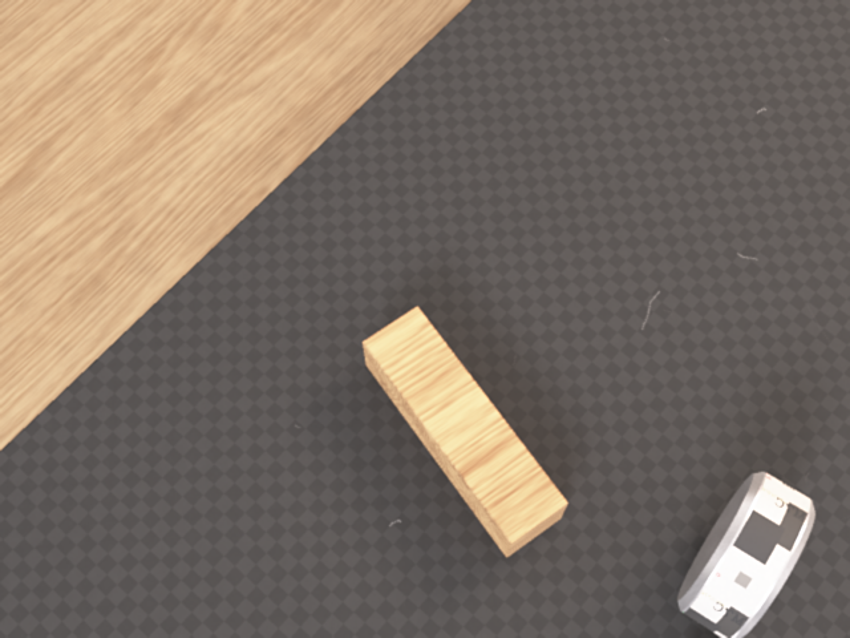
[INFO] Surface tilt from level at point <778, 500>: 33 degrees
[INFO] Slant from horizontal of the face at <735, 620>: 63 degrees
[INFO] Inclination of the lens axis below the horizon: 67 degrees
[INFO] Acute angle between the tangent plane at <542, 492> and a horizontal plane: 0 degrees
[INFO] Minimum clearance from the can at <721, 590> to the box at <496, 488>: 7.4 cm
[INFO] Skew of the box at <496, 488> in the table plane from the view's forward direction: 34 degrees
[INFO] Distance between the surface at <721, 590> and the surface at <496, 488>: 12.7 cm
